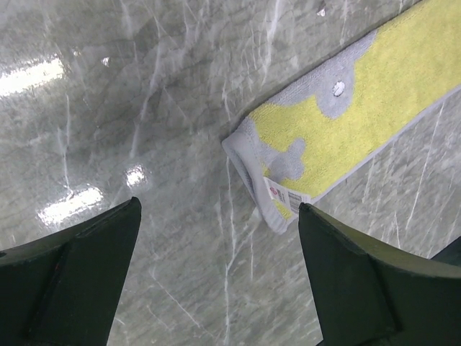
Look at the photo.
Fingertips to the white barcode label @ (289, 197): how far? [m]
approx 0.132 meters
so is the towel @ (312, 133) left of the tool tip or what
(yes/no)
no
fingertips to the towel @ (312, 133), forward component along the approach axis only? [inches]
Looks like 4.6 inches.
